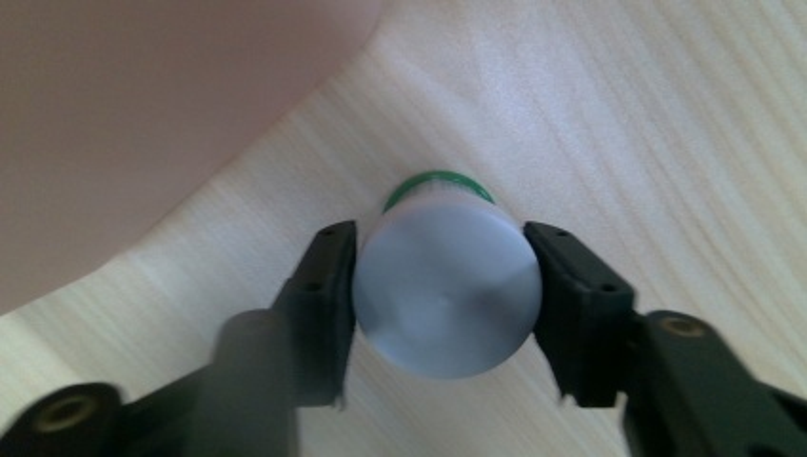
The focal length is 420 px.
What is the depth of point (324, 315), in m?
0.07
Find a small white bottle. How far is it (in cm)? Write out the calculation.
Location: (446, 278)
Opposite edges: (400, 365), (494, 206)
Span in pixels = sqrt((494 - 400)^2 + (365 - 206)^2) = 185 px
Real span: about 3.7 cm
Depth = focal length * real span / span in pixels = 420 * 3.7 / 185 = 8.4 cm
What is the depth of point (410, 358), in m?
0.08
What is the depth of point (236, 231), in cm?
14.4
